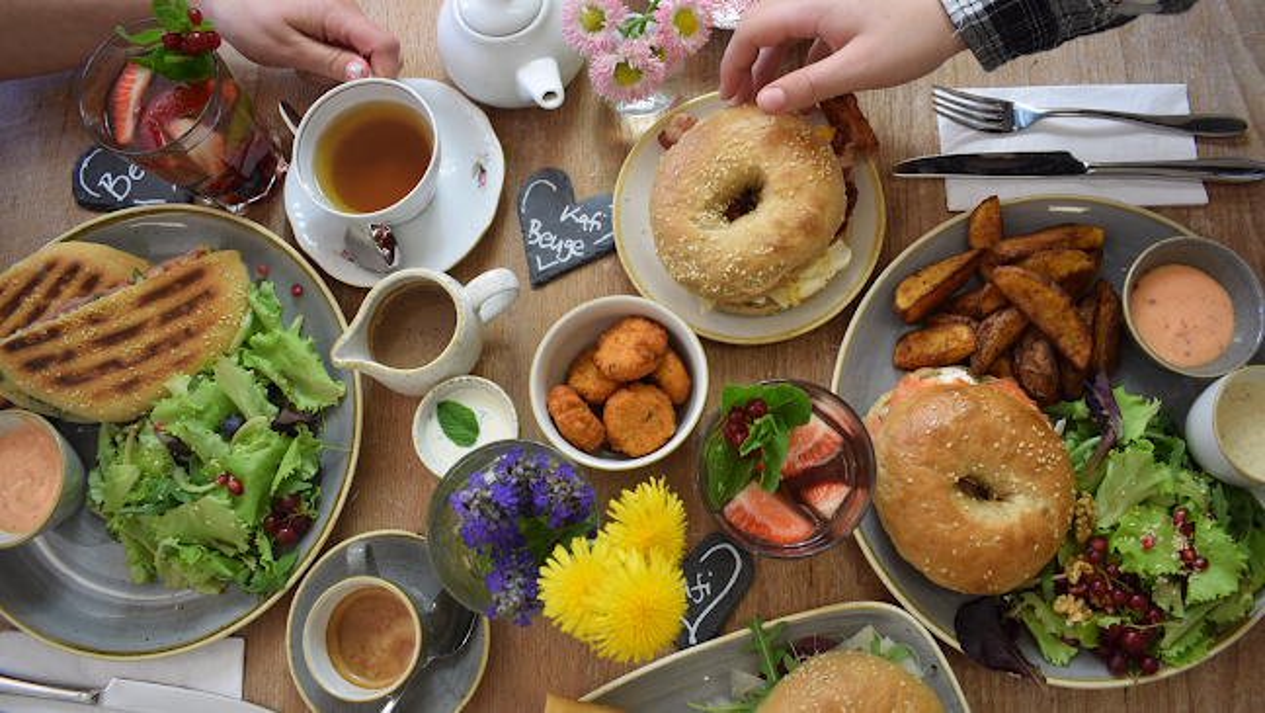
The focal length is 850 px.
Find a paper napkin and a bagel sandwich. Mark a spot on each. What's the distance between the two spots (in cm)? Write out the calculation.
Paper napkin: at (1082, 145), depth: about 55.6 cm
Bagel sandwich: at (758, 206), depth: about 51.8 cm
Offset across the image: about 22.2 cm
Depth offset = 55.6 - 51.8 = 3.8 cm
Straight-line distance = sqrt(offset across the image^2 + depth offset^2) = sqrt(22.2^2 + 3.8^2) = 22.5 cm
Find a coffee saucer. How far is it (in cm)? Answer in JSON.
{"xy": [444, 211], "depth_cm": 55.2}
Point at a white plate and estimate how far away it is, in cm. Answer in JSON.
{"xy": [717, 319], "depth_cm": 53.9}
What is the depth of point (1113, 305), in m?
0.52
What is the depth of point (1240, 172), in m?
0.55
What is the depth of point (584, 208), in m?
0.56
